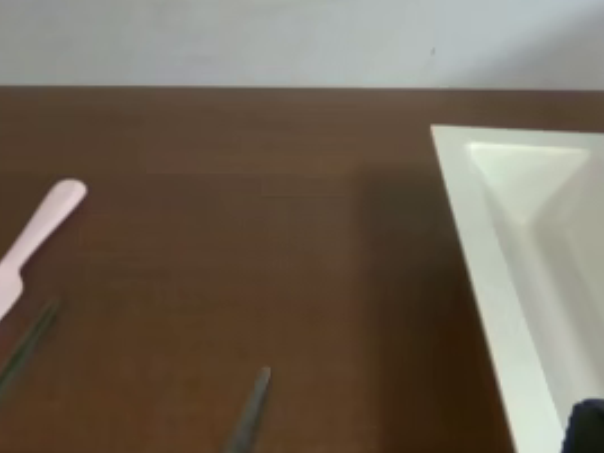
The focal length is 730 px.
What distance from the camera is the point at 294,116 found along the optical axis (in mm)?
571

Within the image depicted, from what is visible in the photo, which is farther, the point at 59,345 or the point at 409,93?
the point at 409,93

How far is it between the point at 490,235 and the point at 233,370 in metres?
0.136

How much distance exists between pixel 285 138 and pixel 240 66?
0.102 meters

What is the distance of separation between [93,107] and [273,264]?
9.80 inches

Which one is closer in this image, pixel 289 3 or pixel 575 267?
pixel 575 267

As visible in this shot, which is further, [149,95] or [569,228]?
[149,95]

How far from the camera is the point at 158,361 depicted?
34.1 cm

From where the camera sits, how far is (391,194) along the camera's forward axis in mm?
478

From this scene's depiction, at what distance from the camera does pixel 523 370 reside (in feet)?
0.922

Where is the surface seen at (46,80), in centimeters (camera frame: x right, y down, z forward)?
(-21.7, -12.4, 59.4)

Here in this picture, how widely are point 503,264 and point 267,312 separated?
116 millimetres

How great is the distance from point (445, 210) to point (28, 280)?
25.0cm

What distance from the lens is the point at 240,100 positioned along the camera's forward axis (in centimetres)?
59.2

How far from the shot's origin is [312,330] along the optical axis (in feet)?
1.200

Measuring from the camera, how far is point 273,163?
50.6 centimetres

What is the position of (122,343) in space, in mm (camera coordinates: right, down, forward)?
(-87, 56, 349)

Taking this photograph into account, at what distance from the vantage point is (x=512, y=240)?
0.441m

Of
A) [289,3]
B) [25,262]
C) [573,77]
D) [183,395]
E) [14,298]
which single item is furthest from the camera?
[573,77]

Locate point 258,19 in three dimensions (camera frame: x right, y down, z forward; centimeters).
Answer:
(-3.6, -16.7, 58.1)

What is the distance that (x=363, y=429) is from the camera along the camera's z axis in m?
0.317

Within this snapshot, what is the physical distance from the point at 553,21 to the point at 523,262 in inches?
10.46

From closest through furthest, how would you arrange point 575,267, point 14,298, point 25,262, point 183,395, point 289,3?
1. point 183,395
2. point 14,298
3. point 25,262
4. point 575,267
5. point 289,3
